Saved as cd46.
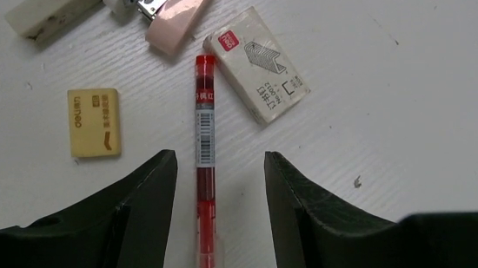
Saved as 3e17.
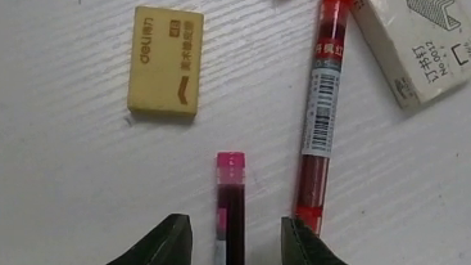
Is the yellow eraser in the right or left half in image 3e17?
left
